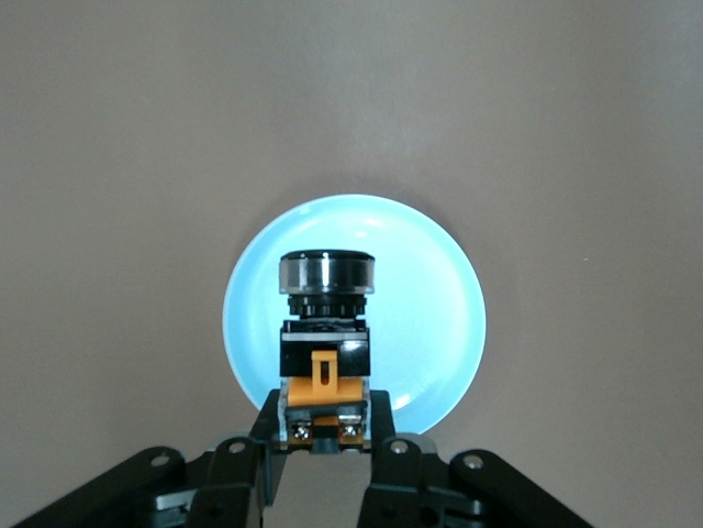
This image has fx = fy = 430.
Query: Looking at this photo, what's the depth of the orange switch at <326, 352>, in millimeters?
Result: 139mm
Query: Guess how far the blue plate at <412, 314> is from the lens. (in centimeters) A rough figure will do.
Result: 32cm
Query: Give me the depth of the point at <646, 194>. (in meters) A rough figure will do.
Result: 0.31m
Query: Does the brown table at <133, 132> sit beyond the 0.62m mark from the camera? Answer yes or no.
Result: no
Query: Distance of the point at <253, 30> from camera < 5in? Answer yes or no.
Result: no
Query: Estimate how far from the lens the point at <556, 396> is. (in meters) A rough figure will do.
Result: 0.33m
